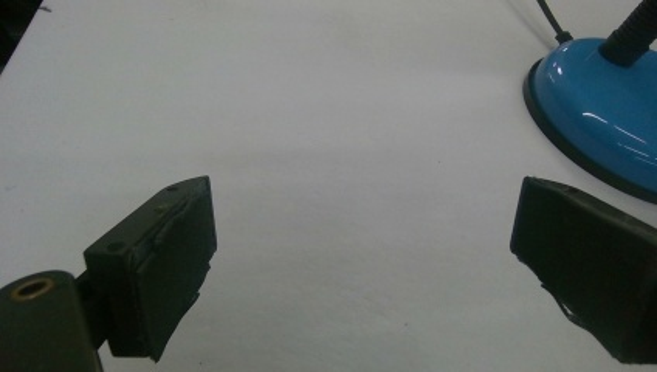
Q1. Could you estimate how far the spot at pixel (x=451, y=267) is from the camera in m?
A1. approximately 0.152m

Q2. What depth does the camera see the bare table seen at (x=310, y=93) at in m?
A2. approximately 0.209m

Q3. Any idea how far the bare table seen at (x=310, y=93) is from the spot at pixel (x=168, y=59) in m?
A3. approximately 0.093m

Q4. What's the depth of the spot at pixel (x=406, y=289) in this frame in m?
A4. approximately 0.143m

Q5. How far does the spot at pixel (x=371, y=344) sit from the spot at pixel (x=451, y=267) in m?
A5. approximately 0.052m

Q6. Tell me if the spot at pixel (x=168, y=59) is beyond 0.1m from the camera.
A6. yep

